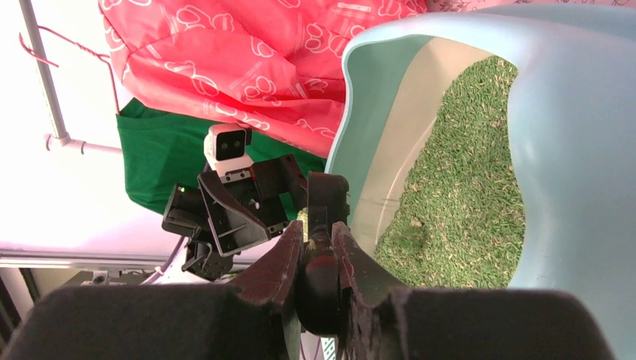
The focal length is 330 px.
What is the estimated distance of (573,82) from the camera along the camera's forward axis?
0.377 feet

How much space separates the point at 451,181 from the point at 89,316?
394 mm

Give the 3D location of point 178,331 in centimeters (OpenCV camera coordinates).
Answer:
(-1.4, 1.5, 3.2)

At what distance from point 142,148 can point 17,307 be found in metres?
3.828

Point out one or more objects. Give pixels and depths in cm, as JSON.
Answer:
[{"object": "scoop handle", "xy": [320, 278], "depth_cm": 9.6}]

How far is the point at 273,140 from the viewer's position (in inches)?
22.17

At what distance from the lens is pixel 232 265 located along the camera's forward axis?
50.5 centimetres

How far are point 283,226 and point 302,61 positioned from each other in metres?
0.221

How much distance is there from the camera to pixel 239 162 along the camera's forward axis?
44.4cm

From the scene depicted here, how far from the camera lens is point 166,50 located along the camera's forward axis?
36.7 centimetres

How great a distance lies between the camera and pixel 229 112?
1.287ft

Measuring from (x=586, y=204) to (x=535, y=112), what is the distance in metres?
0.037

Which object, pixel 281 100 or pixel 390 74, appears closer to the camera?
pixel 390 74

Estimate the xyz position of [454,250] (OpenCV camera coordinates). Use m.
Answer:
(0.150, 0.076, 0.366)

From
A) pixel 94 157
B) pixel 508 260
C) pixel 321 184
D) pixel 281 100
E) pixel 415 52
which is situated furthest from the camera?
pixel 94 157

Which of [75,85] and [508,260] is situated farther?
[75,85]

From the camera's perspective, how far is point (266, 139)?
56.0cm

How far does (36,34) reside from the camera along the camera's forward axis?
430mm
